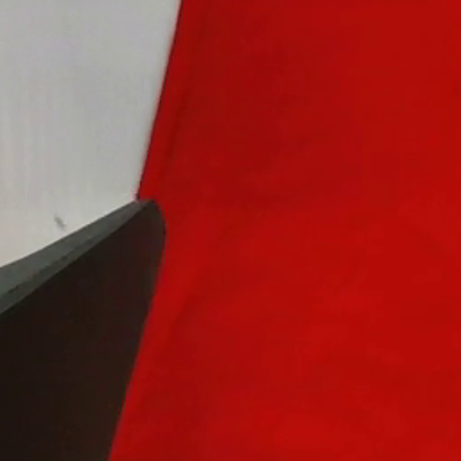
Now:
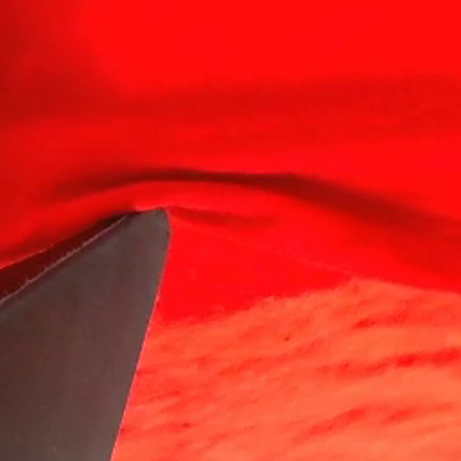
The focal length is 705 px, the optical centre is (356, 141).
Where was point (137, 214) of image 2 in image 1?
on the gripper
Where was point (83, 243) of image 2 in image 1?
on the gripper
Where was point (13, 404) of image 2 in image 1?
on the gripper
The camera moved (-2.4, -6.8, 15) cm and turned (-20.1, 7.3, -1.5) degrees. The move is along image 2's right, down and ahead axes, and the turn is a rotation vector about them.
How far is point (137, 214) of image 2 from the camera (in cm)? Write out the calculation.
In image 1: it moves with the camera, so can't triangulate
Depth: about 13.8 cm
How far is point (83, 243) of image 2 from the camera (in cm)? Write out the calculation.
In image 1: it moves with the camera, so can't triangulate
Depth: about 11.8 cm
